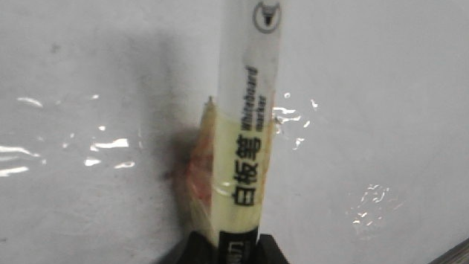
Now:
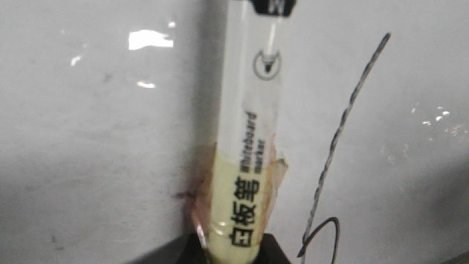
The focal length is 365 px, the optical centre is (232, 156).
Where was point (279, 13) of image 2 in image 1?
out of view
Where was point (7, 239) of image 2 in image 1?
out of view
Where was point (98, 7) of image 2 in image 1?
out of view
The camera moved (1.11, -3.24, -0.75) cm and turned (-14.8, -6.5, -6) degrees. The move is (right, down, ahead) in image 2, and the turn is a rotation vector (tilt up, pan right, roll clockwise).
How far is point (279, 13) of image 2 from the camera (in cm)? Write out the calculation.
Match in image 1: out of view, so can't triangulate
Depth by eye: about 7.4 cm
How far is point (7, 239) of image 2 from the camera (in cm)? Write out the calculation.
Match in image 1: out of view, so can't triangulate
Depth by eye: about 8.8 cm
